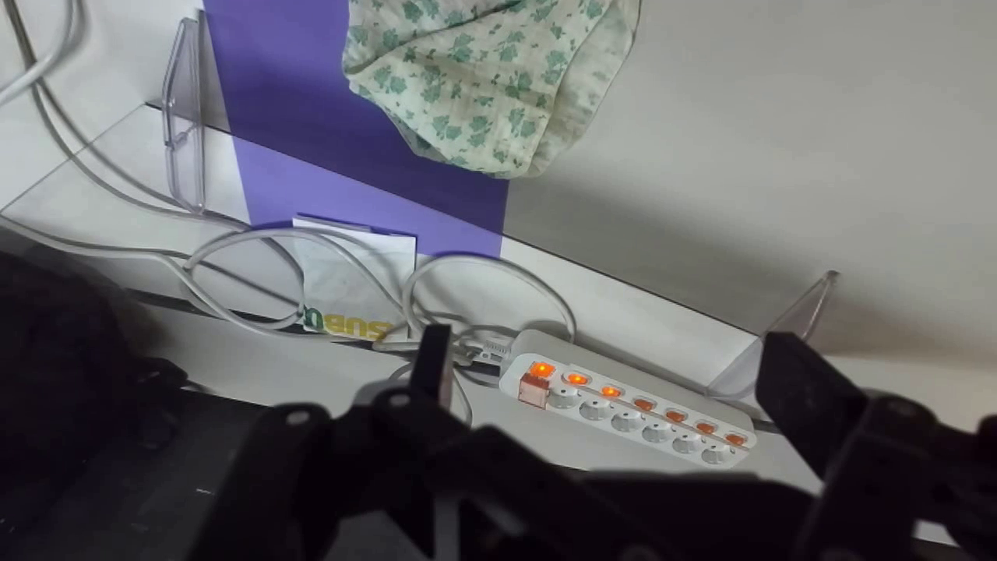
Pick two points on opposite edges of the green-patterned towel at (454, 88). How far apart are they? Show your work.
Actual size ≈ 20.2 cm
Edge pixels: (352, 88), (607, 88)
Size in pixels = 607 - 352 = 255 px
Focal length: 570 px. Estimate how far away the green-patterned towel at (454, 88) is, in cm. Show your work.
Depth = focal length × actual size / size in pixels = 570 × 20.2 / 255 = 45.2 cm
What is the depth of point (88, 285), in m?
0.655
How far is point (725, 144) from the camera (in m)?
0.486
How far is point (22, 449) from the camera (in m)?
0.570
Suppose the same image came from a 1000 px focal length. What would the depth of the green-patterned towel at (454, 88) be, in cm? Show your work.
Depth = focal length × actual size / size in pixels = 1000 × 20.2 / 255 = 79.2 cm
